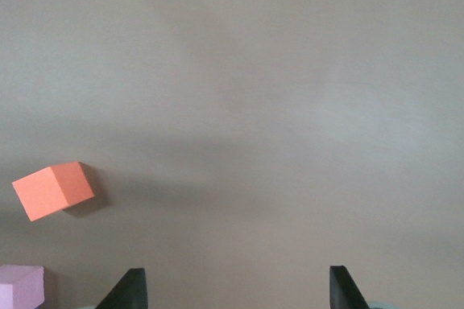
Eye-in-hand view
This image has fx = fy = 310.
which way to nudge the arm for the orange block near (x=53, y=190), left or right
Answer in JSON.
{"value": "left"}
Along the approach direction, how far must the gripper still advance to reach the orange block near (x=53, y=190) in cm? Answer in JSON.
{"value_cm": 25.4}
